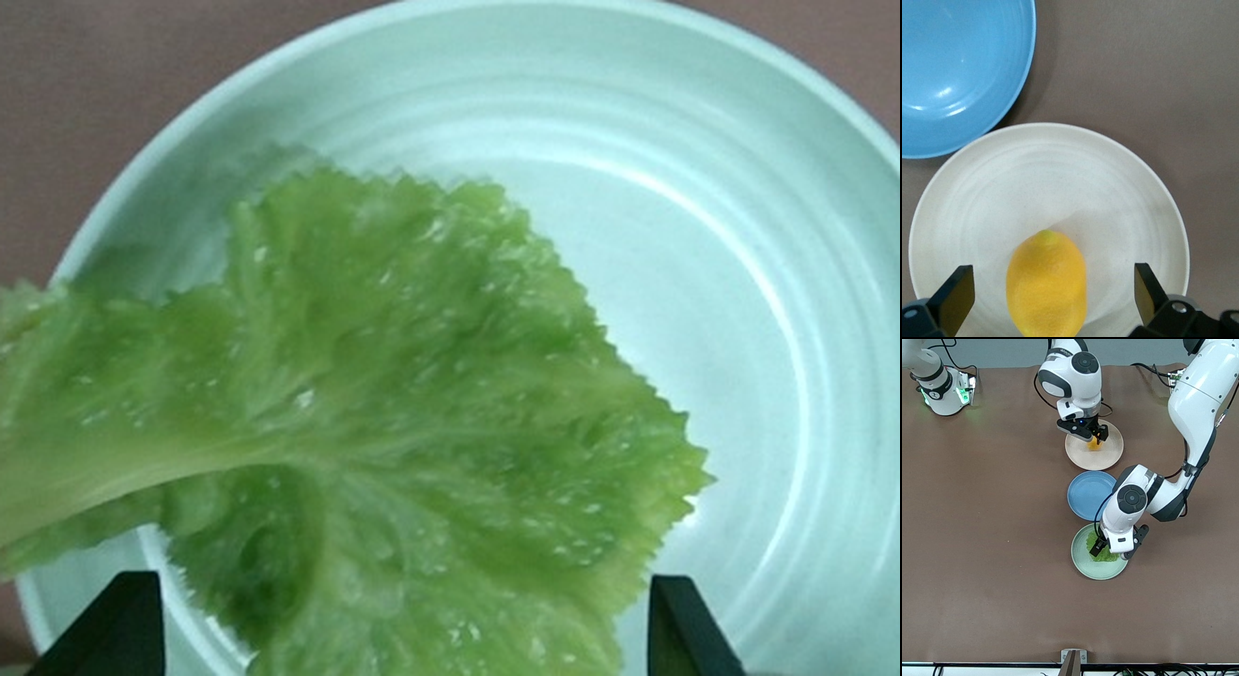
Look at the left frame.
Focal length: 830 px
1. what is distance of the mint green plate @ (816, 279) to the camera
17.5 cm
2. what's the real distance the lettuce @ (369, 471) to point (204, 651)
7.6 cm
3. how far point (107, 497) from the mint green plate @ (816, 279)
14.4 cm
